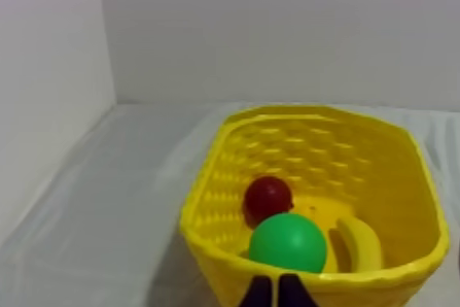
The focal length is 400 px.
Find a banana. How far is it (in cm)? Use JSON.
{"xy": [360, 238], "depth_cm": 37.1}
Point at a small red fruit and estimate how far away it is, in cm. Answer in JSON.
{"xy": [269, 194], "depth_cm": 39.3}
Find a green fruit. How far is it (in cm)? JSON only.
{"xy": [288, 240], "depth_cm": 32.0}
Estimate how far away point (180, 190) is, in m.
0.48
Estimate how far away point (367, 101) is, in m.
0.65
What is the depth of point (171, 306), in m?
0.34
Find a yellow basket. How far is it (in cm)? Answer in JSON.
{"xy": [343, 157], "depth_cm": 42.3}
